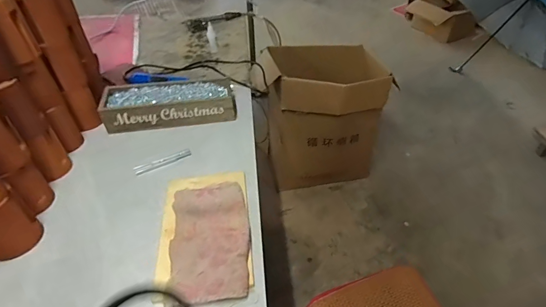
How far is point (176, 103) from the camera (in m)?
0.771
